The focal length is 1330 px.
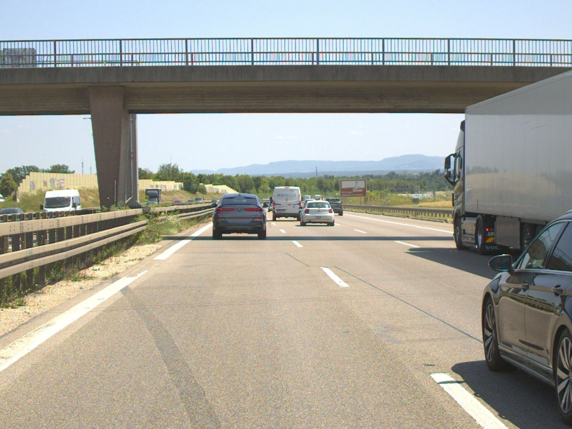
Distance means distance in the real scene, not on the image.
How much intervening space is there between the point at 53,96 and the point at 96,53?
2488 millimetres

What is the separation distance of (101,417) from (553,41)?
136 ft

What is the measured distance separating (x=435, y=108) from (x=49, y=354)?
37783 millimetres

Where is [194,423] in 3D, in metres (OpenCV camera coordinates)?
(-0.63, 1.43, 9.17)

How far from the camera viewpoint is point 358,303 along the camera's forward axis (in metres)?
19.8

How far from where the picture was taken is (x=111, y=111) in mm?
49266

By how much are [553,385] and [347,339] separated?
5.48 metres

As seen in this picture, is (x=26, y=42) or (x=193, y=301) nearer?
(x=193, y=301)

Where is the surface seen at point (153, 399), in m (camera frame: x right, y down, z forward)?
(-1.04, 1.43, 10.42)

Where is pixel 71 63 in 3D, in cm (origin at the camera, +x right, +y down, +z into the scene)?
(-943, -662, 5857)

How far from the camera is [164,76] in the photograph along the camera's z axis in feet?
159

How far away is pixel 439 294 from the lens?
21873 mm

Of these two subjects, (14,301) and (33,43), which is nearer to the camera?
(14,301)

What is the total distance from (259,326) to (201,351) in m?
2.77

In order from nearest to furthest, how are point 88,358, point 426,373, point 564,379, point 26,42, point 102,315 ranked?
1. point 564,379
2. point 426,373
3. point 88,358
4. point 102,315
5. point 26,42

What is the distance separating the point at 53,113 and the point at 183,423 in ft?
143

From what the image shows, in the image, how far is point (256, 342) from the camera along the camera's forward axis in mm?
14451

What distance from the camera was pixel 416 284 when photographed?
2443 centimetres

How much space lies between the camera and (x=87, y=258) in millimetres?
29268

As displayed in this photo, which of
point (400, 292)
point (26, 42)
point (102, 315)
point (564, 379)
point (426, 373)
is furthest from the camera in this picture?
point (26, 42)

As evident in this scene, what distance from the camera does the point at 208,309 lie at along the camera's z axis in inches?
739

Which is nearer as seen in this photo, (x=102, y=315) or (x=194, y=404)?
(x=194, y=404)

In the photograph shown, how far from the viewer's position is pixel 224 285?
79.0ft
